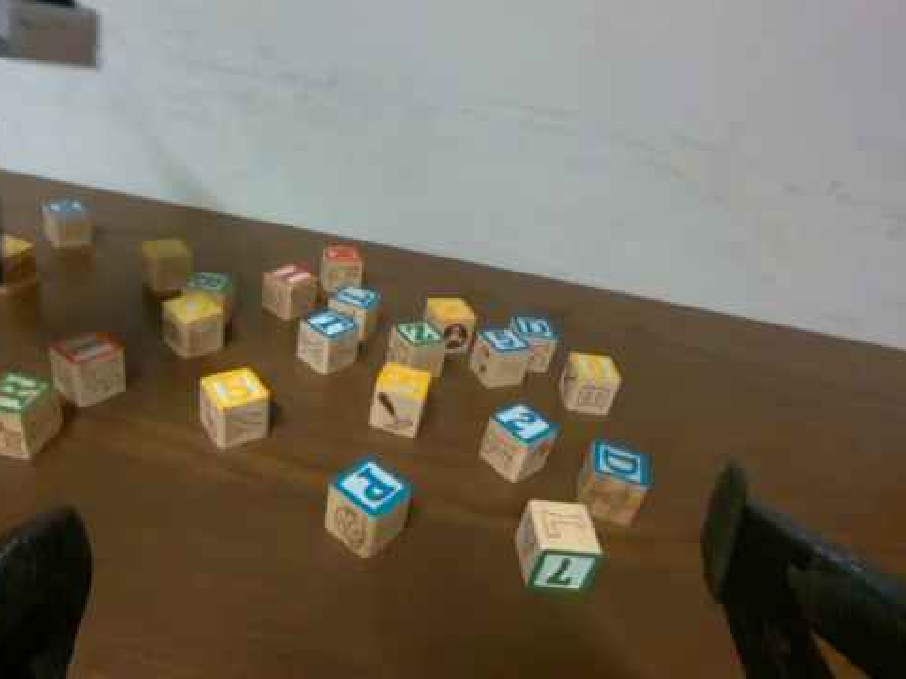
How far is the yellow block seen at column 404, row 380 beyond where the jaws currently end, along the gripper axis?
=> 26.0 centimeters
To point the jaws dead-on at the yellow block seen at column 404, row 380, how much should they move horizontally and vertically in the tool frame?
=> right: 0.6 centimeters, then down: 10.9 centimeters
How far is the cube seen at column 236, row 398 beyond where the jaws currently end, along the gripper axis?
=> 22.0 centimeters
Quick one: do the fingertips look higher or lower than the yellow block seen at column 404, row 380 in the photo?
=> lower
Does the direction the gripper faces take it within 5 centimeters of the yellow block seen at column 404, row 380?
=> no
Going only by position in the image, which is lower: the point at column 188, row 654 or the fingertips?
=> the point at column 188, row 654
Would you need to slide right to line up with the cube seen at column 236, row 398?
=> no
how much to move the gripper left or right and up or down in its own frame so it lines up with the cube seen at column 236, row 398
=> left: 8.7 centimeters, then down: 10.0 centimeters
